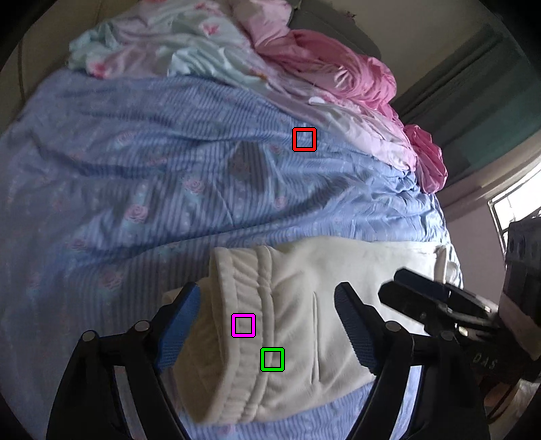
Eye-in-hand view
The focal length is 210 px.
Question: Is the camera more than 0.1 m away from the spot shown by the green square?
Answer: yes

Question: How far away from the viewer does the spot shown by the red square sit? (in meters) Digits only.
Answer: 0.342

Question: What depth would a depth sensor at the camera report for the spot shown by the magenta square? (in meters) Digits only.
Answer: 0.134

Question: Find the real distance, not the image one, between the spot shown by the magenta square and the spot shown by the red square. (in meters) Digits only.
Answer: 0.319

